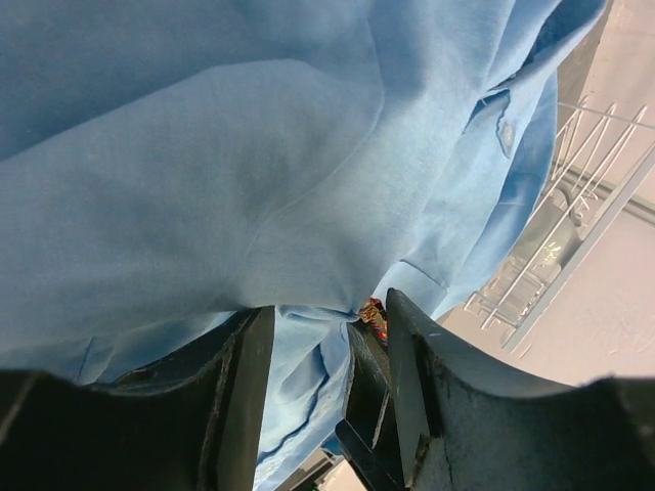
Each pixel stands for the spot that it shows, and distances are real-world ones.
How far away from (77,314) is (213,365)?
0.103 ft

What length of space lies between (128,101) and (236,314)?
2.45 inches

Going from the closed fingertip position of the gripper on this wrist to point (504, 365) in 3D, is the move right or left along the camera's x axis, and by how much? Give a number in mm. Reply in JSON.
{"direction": "right", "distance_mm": 37}

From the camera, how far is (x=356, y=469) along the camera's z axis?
0.675 feet

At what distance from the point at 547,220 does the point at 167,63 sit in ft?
1.531

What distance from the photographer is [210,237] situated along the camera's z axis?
0.348 ft

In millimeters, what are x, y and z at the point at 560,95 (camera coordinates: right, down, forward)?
(256, -171, 448)

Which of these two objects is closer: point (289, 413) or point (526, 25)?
point (526, 25)

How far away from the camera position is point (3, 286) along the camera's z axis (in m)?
0.073

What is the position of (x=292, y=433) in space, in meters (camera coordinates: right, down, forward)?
(-0.030, 0.135, 0.289)

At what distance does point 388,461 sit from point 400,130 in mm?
157

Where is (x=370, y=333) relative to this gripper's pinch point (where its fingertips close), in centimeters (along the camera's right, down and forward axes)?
(1.7, 1.8, 1.8)

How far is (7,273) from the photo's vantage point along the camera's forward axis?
7.3 centimetres

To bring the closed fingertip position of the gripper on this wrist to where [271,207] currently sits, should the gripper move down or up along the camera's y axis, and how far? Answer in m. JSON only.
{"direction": "up", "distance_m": 0.031}

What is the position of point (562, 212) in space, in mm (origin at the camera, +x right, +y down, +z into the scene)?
(268, -41, 465)

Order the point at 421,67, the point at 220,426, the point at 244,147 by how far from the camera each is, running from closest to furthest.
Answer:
the point at 220,426 → the point at 244,147 → the point at 421,67

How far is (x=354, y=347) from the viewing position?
0.187 m

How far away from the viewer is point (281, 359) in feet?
0.641

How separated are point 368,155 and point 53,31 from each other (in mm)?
91

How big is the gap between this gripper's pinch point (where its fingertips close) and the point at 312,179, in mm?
46

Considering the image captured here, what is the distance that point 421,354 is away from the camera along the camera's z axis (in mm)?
91

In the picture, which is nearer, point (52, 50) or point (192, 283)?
point (52, 50)

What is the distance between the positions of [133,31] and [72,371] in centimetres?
8.4

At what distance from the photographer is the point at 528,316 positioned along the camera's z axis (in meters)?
0.431

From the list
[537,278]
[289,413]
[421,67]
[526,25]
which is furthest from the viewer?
[537,278]

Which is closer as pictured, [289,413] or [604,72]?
[289,413]

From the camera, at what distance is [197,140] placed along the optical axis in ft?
0.311
